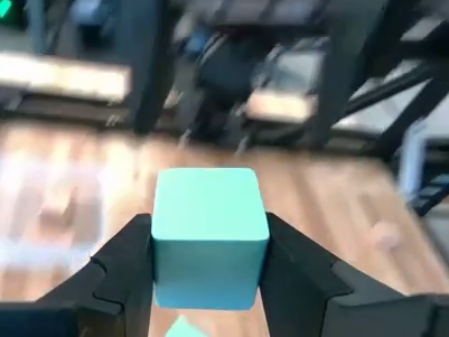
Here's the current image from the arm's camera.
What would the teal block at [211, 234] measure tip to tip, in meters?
about 0.041 m
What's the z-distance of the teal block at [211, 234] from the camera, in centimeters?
about 9.1 cm
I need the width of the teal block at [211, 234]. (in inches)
about 1.1 in
